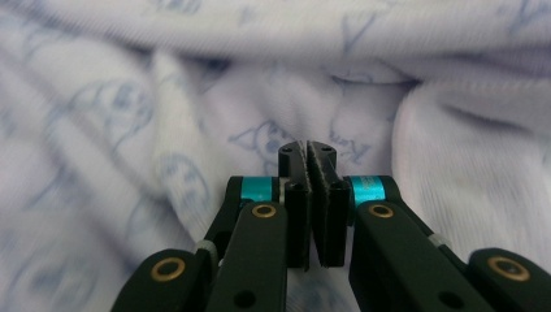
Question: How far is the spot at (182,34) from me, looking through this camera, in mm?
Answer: Roughly 123 millimeters.

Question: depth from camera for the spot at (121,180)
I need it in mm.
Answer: Its depth is about 104 millimeters.

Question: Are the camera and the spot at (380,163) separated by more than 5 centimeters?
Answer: Yes.

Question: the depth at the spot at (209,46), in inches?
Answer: 4.9 inches from the camera.

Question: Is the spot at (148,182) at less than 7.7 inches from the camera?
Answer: Yes.

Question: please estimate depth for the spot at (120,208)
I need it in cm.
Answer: Roughly 10.0 centimeters.

